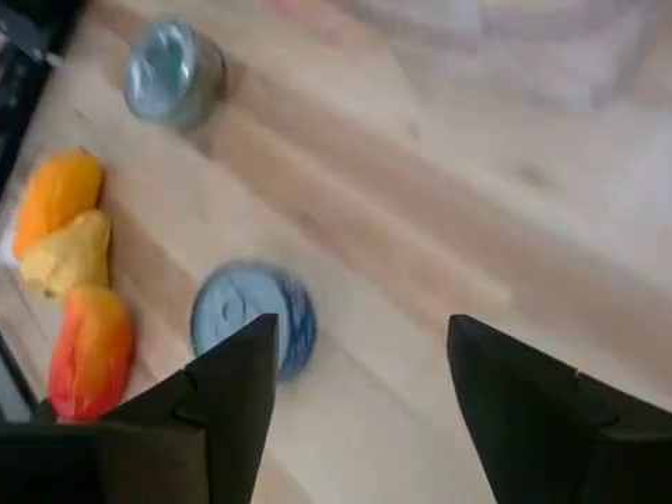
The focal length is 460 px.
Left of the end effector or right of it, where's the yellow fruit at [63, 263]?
left
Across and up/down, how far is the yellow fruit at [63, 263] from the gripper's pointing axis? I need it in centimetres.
left 22.4, down 8.4
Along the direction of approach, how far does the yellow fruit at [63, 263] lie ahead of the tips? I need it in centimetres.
25.3
